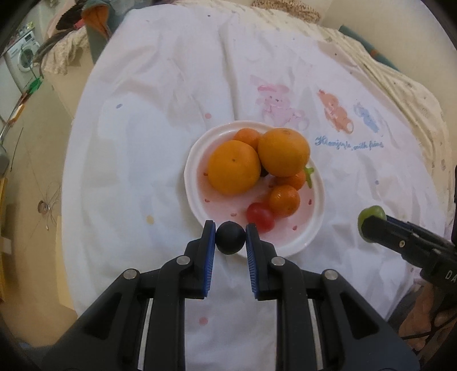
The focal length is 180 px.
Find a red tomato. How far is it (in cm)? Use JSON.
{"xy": [259, 214], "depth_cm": 19.6}
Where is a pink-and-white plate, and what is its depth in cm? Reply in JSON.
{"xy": [292, 233], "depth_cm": 21.1}
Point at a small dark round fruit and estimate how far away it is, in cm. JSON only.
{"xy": [230, 235], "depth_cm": 11.7}
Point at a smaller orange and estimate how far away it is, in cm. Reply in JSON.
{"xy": [284, 197], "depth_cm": 20.2}
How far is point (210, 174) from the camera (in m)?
0.20
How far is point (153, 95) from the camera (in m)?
0.24
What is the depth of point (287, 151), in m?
0.18
